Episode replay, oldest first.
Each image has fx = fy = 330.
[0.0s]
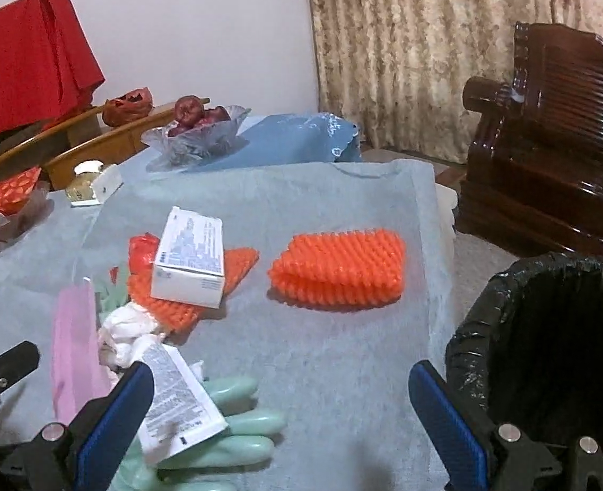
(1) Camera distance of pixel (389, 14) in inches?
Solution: 66.6 in
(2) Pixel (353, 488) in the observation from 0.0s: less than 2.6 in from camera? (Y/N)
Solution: N
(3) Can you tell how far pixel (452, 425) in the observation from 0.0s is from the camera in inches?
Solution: 2.8 in
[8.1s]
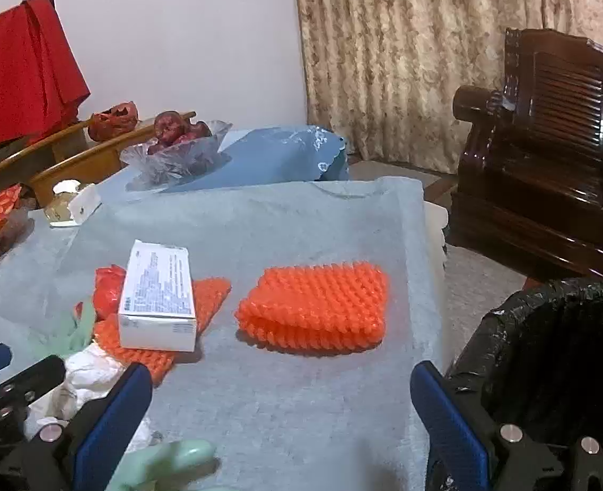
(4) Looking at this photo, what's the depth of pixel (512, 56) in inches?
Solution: 44.7 in
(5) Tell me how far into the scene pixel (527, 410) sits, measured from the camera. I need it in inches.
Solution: 9.5 in
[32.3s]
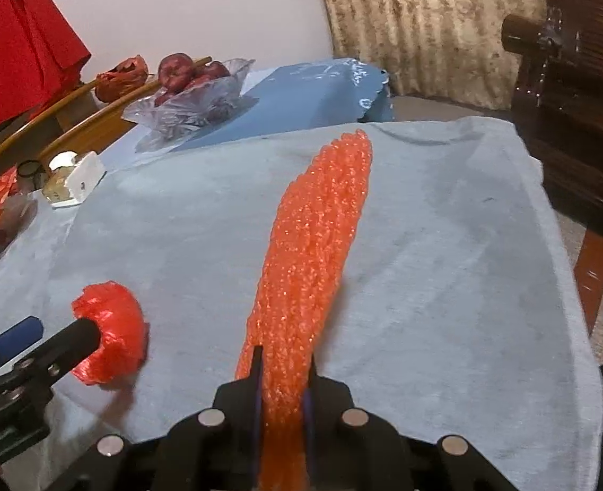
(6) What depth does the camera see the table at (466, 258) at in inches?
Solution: 7.3 in
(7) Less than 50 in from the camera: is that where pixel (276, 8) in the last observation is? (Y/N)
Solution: N
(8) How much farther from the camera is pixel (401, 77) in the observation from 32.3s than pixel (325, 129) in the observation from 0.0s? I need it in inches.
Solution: 37.4 in
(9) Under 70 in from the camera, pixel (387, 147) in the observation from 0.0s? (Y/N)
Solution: N
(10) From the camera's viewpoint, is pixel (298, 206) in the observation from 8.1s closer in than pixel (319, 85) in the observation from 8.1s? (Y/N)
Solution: Y
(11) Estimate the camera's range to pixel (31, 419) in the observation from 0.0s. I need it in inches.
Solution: 6.9 in
